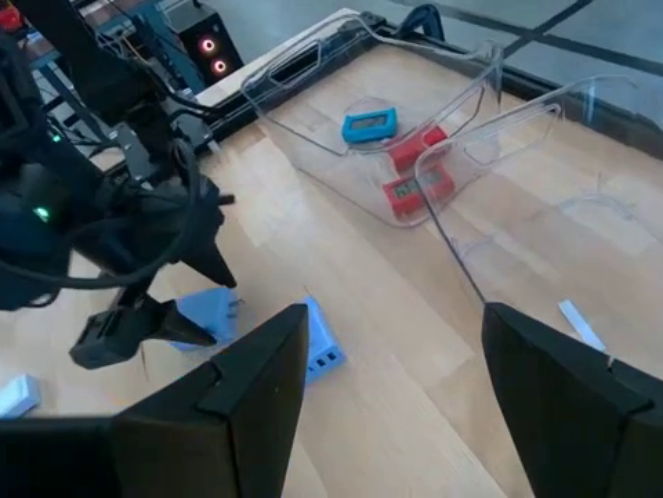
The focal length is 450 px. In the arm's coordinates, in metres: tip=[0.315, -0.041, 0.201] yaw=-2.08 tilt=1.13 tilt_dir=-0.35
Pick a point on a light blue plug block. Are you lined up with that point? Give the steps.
Light blue plug block: pixel (325, 352)
Going straight down, the gripper lands: below the image
Error right in the image ≈ -0.106 m
Error up in the image ≈ 0.114 m
Image right, in the arm's axes = (cos(yaw), sin(yaw)) = (cos(-2.08), sin(-2.08)) = (-0.487, -0.873)
Image up, in the arm's axes = (-sin(yaw), cos(yaw)) = (0.873, -0.487)
Move = error right * image right + error up * image up = -0.106 * (-0.487, -0.873) + 0.114 * (0.873, -0.487) = (0.151, 0.037) m
New position = tip + move = (0.315, -0.041) + (0.151, 0.037) = (0.466, -0.004) m
Distance to move = sqrt(0.151^2 + 0.037^2) = 0.155 m
Lined up (within 0.02 m)? 0.155 >= 0.02, so no
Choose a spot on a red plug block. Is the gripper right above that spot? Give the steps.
Red plug block: pixel (408, 151)
Going straight down, the gripper lands: below the image
Error right in the image ≈ -0.024 m
Error up in the image ≈ 0.338 m
Image right, in the arm's axes = (cos(yaw), sin(yaw)) = (cos(-2.08), sin(-2.08)) = (-0.487, -0.873)
Image up, in the arm's axes = (-sin(yaw), cos(yaw)) = (0.873, -0.487)
Move = error right * image right + error up * image up = -0.024 * (-0.487, -0.873) + 0.338 * (0.873, -0.487) = (0.307, -0.144) m
New position = tip + move = (0.315, -0.041) + (0.307, -0.144) = (0.622, -0.185) m
Distance to move = sqrt(0.307^2 + (-0.144)^2) = 0.339 m
Lined up (within 0.02 m)? 0.339 >= 0.02, so no
